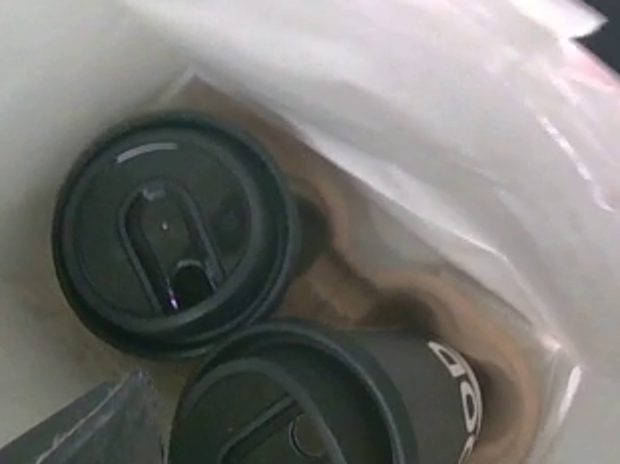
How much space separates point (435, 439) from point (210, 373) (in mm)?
80

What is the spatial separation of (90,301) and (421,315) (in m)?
0.135

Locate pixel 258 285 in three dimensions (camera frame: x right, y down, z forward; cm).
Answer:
(-1.7, 1.8, 27.6)

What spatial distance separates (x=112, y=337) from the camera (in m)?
0.287

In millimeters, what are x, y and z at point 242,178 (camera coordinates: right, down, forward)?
(-23, -19, 277)

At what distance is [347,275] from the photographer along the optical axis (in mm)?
342

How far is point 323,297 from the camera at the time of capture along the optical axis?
341mm

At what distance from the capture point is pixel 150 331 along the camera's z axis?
0.276 m

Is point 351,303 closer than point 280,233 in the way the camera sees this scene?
No

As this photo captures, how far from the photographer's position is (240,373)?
10.02 inches

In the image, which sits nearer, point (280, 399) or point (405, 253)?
point (280, 399)

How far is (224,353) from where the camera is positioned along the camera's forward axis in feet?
0.870

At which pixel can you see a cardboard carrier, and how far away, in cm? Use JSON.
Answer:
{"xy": [513, 391], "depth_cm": 32.6}

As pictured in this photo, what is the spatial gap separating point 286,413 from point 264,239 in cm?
5.8

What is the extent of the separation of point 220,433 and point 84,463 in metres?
0.181

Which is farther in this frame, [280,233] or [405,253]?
[405,253]

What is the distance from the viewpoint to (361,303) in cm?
34.1

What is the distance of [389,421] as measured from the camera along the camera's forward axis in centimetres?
24.7
